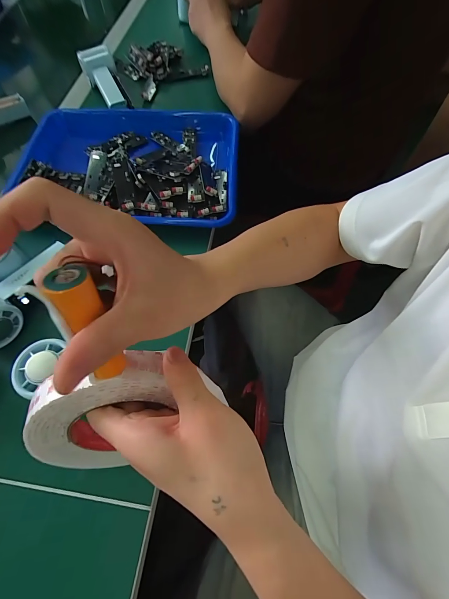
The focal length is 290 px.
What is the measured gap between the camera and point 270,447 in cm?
48.8

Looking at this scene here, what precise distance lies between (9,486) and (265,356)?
0.404m

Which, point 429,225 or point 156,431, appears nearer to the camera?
point 156,431

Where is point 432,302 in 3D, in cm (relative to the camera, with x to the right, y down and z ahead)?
(19.2, 0.3, 27.2)

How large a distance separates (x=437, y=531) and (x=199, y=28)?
85.9cm

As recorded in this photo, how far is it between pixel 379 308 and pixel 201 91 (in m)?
0.545

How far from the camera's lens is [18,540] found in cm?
26.6

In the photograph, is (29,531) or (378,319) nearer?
(29,531)

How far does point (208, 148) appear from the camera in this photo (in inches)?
21.04

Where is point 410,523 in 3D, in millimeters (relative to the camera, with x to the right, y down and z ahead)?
(154, 185, 244)

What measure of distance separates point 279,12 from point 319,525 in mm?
645

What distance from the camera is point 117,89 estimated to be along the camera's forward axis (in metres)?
0.551

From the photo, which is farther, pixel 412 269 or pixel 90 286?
pixel 412 269

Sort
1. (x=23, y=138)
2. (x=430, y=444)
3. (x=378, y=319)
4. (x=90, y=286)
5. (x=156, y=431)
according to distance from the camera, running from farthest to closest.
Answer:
1. (x=23, y=138)
2. (x=378, y=319)
3. (x=430, y=444)
4. (x=156, y=431)
5. (x=90, y=286)

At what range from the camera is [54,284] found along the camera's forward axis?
138mm

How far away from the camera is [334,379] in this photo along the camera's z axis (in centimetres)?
43.2

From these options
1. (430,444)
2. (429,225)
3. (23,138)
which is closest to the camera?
(430,444)

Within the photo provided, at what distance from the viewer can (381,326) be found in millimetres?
417

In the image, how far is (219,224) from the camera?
1.320 ft

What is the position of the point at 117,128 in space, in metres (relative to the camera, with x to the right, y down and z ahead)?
(-0.189, -0.303, 0.523)

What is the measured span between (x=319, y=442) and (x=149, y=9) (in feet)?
3.118

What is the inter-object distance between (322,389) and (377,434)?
132 millimetres

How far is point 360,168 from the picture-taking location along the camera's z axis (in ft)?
2.541
